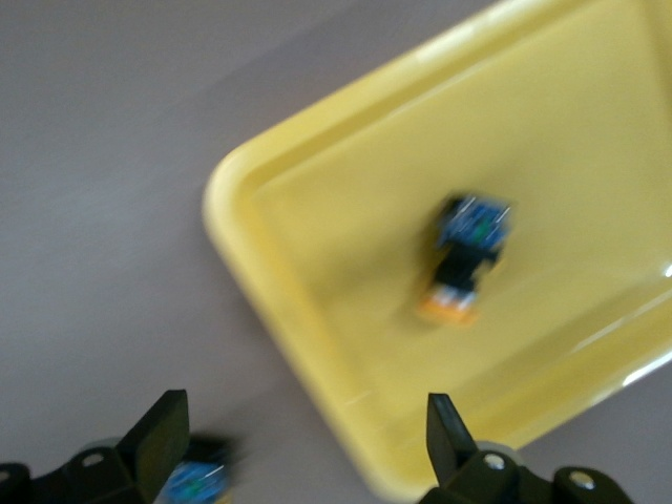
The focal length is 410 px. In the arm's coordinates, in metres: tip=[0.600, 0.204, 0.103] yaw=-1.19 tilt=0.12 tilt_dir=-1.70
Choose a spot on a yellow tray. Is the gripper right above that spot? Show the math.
Yellow tray: pixel (536, 105)
Going straight down, the gripper lands at: (304, 330)
Gap right in the image ≈ 0.155 m
Gap up in the image ≈ 0.135 m
Image right, in the arm's axes = (cos(yaw), sin(yaw)) = (cos(-1.19), sin(-1.19)) = (0.372, -0.928)
Image up, in the arm's axes = (-sin(yaw), cos(yaw)) = (0.928, 0.372)
Move = gap right * image right + gap up * image up = 0.155 * (0.372, -0.928) + 0.135 * (0.928, 0.372) = (0.183, -0.094) m
Goal = tip + move = (0.600, 0.204) + (0.183, -0.094) = (0.783, 0.110) m
Distance to move = sqrt(0.183^2 + (-0.094)^2) = 0.206 m
Lined up (within 0.02 m)? 0.206 >= 0.02, so no
